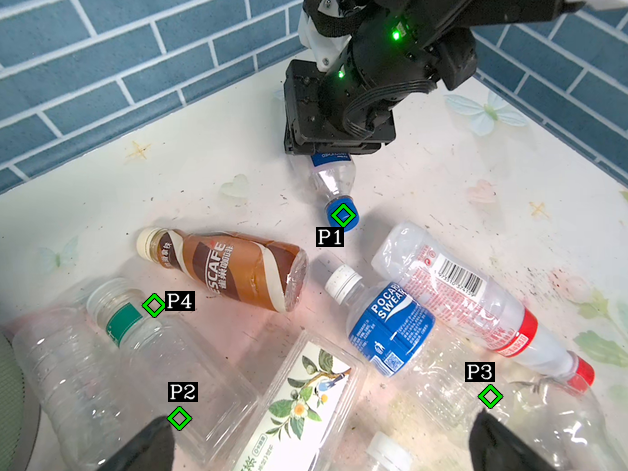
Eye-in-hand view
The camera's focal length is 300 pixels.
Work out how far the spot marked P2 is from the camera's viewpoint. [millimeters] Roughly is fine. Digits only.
210
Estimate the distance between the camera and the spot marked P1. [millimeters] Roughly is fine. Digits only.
318
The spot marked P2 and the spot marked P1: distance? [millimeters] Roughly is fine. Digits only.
216
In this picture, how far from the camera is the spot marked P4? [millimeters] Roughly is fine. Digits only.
302
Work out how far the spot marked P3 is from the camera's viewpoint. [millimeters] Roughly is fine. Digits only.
248
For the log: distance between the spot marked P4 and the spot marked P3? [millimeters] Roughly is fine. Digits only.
321
